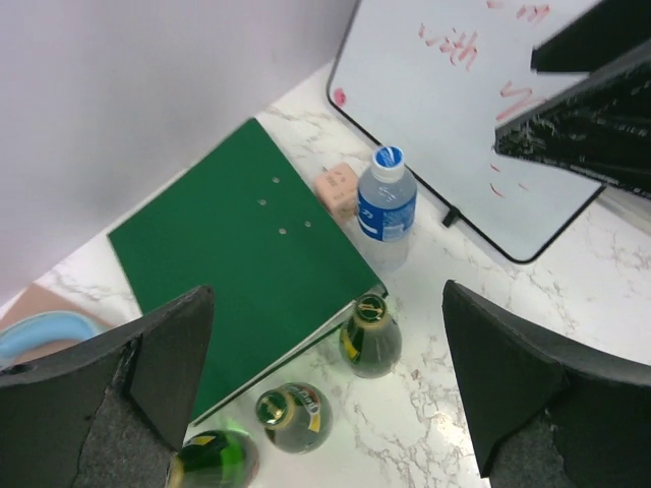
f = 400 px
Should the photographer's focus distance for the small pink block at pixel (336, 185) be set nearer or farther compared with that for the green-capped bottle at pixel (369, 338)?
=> farther
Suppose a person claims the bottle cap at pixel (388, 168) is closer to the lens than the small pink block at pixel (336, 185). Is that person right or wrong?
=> right
